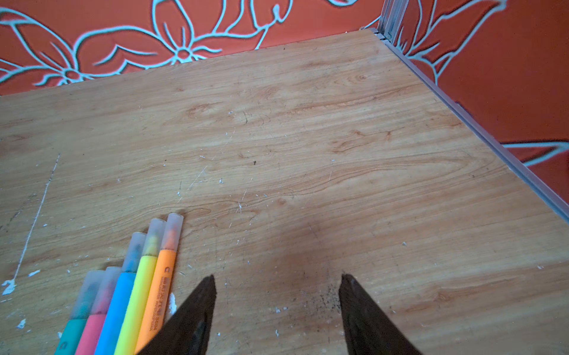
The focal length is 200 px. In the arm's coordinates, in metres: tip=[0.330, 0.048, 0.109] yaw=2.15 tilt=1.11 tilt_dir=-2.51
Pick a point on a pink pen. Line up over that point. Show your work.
Pink pen: at (92, 332)
Spot straight below the gripper: (288, 304)
Offset right in the picture ≈ -0.161 m
Offset up in the picture ≈ -0.016 m
Picture right, in the arm's axes = (cos(yaw), sin(yaw)) = (cos(2.15), sin(2.15)) = (-0.547, 0.837)
Picture up, in the arm's axes = (-sin(yaw), cos(yaw)) = (-0.837, -0.547)
Move = offset right × picture right + offset up × picture up = -0.161 × (-0.547, 0.837) + (-0.016) × (-0.837, -0.547) = (0.101, -0.126) m
Target = tip + move = (0.330, 0.048) + (0.101, -0.126) = (0.431, -0.078) m
Distance to move = √(0.101² + (-0.126)²) = 0.161 m
Lined up already (within 0.02 m)? 0.161 ≥ 0.02, so no
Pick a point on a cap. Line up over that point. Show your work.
Cap: at (170, 239)
Spot straight below the gripper: (288, 304)
Offset right in the picture ≈ -0.115 m
Offset up in the picture ≈ 0.053 m
Picture right, in the arm's axes = (cos(yaw), sin(yaw)) = (cos(2.15), sin(2.15)) = (-0.547, 0.837)
Picture up, in the arm's axes = (-sin(yaw), cos(yaw)) = (-0.837, -0.547)
Move = offset right × picture right + offset up × picture up = -0.115 × (-0.547, 0.837) + 0.053 × (-0.837, -0.547) = (0.019, -0.125) m
Target = tip + move = (0.330, 0.048) + (0.019, -0.125) = (0.349, -0.077) m
Distance to move = √(0.019² + (-0.125)²) = 0.126 m
Lined up already (within 0.02 m)? 0.126 ≥ 0.02, so no
